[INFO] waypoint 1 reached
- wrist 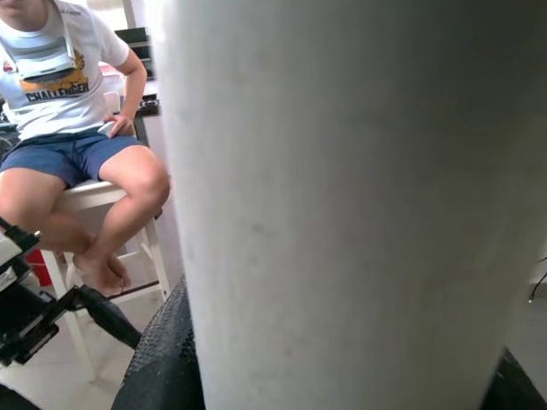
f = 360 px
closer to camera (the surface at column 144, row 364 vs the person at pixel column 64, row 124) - The surface at column 144, row 364
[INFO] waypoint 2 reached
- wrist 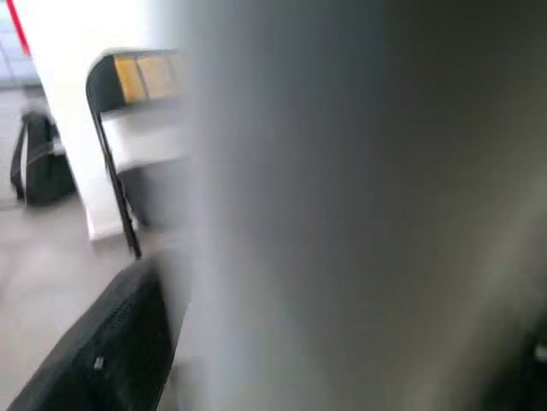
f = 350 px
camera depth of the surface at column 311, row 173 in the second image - 4.4cm
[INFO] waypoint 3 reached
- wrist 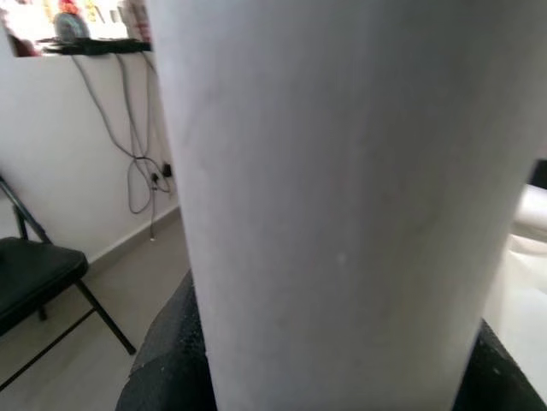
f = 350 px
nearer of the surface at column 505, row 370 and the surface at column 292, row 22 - The surface at column 292, row 22
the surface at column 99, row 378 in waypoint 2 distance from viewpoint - 6.1cm
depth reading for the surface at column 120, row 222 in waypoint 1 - 99.6cm
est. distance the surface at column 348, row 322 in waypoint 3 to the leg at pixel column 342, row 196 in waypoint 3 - 2.0cm
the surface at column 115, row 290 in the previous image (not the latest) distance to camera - 7.0cm
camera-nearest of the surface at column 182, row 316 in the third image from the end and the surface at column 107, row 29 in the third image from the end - The surface at column 182, row 316 in the third image from the end
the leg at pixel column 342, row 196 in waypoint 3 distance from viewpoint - 4.2cm
